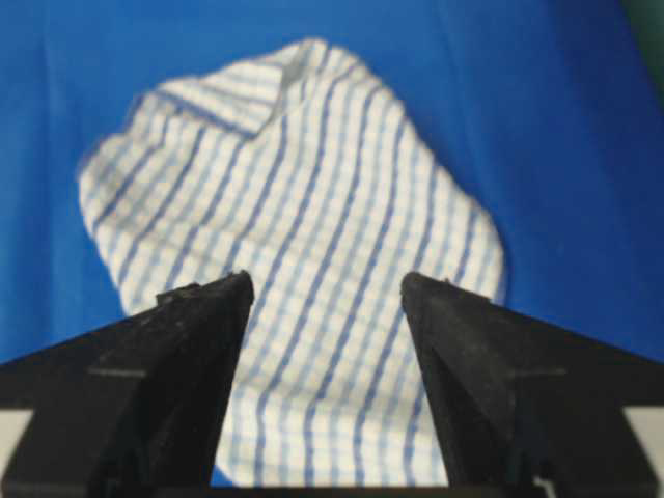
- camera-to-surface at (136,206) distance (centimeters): 40.4
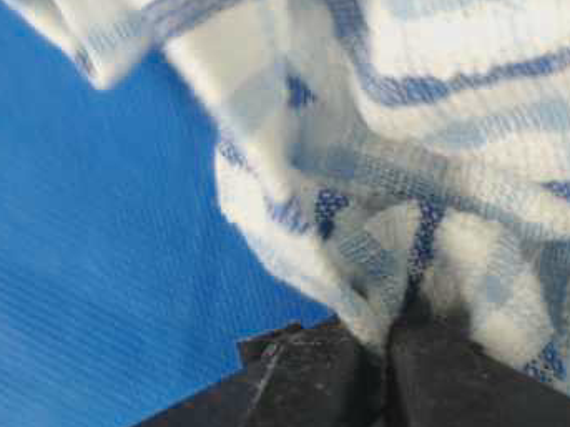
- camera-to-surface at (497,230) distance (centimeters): 13.3
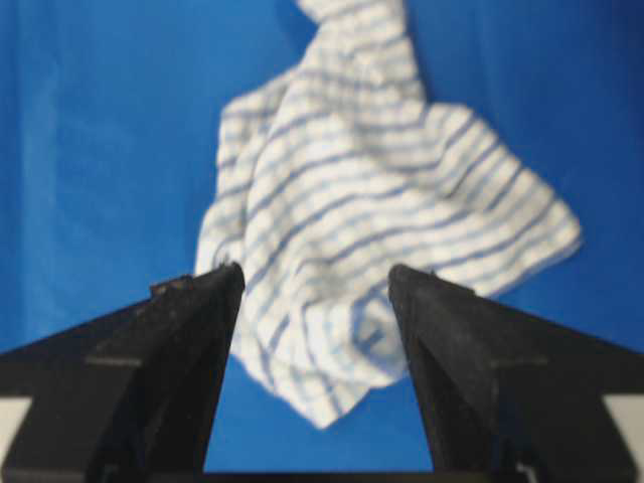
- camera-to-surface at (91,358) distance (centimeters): 8.7
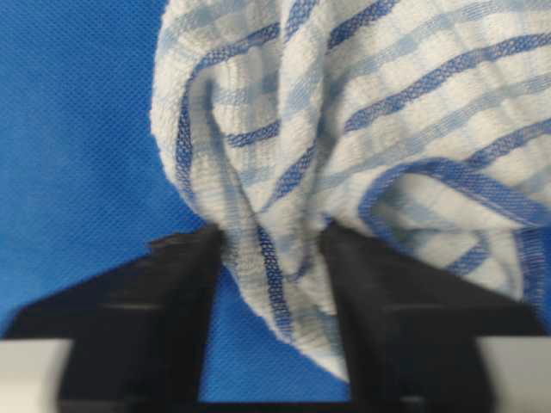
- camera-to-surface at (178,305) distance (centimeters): 10.5
